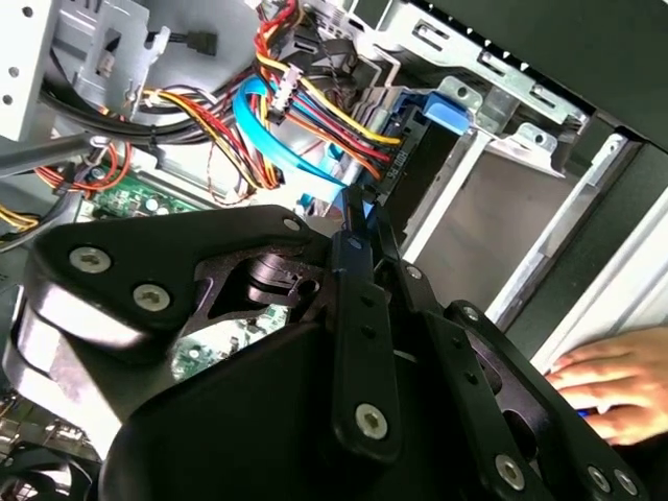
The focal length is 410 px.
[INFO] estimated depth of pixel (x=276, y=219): 0.112 m.
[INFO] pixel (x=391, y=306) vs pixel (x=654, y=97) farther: Pixel (x=654, y=97).
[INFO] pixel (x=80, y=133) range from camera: 0.265 m.
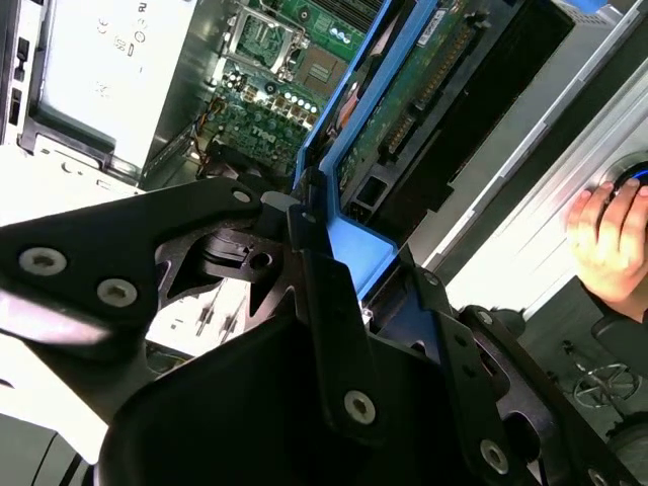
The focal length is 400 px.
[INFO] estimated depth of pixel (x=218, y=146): 0.373 m.
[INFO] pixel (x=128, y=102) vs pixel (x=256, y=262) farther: Pixel (x=128, y=102).
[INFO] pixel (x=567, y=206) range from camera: 0.487 m.
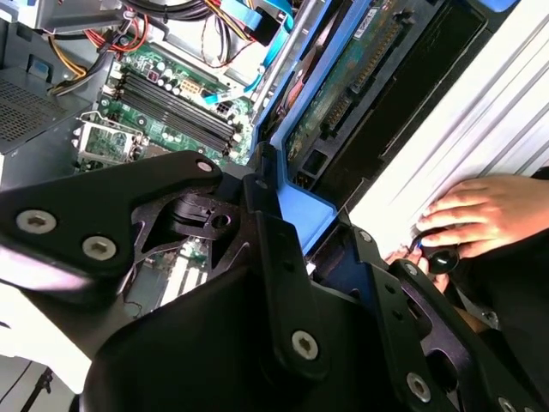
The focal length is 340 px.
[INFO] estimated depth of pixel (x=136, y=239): 0.092 m.
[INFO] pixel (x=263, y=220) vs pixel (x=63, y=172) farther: Pixel (x=63, y=172).
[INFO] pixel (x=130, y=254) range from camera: 0.069 m.
